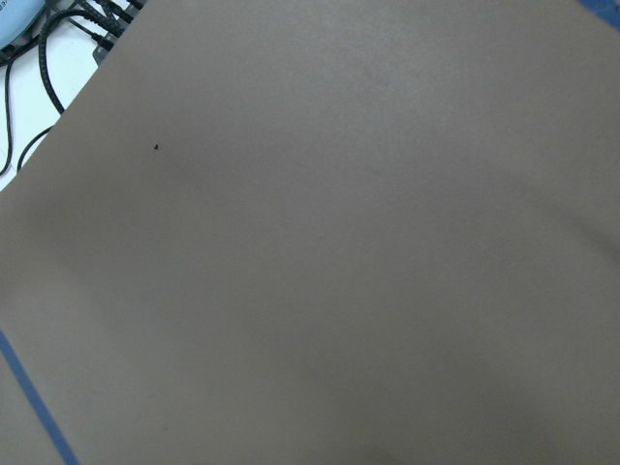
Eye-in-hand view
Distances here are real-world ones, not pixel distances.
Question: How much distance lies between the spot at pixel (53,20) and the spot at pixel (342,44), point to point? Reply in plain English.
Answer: Roughly 0.300 m in a straight line.

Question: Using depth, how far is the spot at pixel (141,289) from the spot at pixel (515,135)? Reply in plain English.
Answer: It's about 0.232 m.

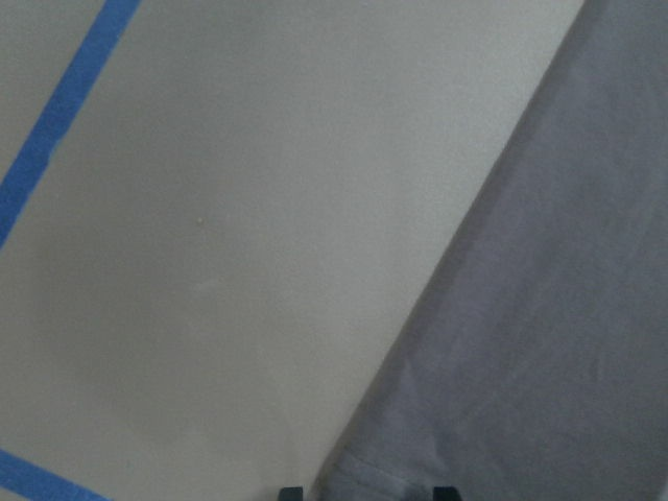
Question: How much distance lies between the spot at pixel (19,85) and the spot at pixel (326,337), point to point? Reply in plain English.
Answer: Roughly 0.135 m in a straight line.

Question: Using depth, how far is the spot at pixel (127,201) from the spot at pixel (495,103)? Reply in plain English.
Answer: It's about 0.135 m.

